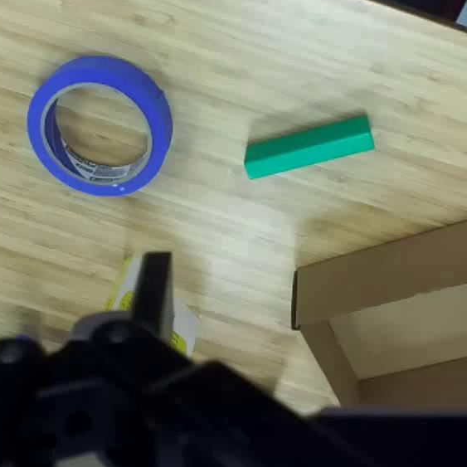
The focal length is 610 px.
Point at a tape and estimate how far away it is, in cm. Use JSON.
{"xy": [93, 70], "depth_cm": 41.0}
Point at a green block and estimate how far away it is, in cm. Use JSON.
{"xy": [340, 138], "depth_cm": 41.4}
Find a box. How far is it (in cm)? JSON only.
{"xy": [384, 325], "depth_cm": 53.6}
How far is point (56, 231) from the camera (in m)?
0.522
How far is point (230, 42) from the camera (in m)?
0.416
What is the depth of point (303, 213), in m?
0.486
